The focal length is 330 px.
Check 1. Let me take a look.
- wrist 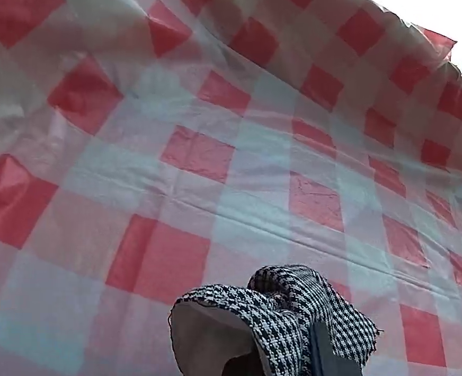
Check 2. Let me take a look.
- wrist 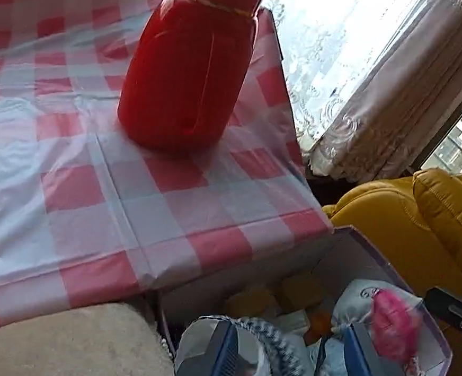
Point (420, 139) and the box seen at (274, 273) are 120.9 cm apart.
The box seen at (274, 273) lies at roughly 40.4 cm from the camera.
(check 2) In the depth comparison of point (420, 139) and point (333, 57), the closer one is point (333, 57).
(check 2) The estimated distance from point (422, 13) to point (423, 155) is 120.6 cm.
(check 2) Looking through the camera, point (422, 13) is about 94.0 cm away.
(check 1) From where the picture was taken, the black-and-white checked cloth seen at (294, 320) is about 9.8 cm away.
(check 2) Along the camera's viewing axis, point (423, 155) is 189.6 cm out.
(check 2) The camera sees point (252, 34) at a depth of 31.9 cm.
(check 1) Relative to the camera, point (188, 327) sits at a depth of 11.9 cm.
